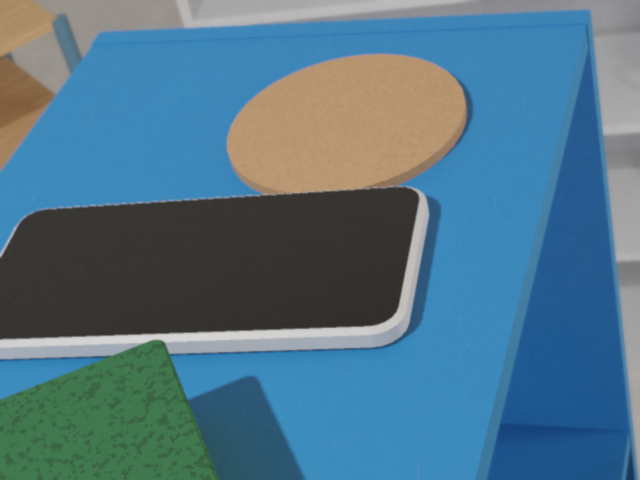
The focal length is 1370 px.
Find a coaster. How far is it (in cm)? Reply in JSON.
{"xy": [347, 125], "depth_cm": 49.4}
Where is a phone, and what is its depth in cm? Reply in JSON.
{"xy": [214, 274], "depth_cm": 43.6}
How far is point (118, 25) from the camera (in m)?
3.538
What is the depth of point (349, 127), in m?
0.493
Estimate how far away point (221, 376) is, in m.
0.410
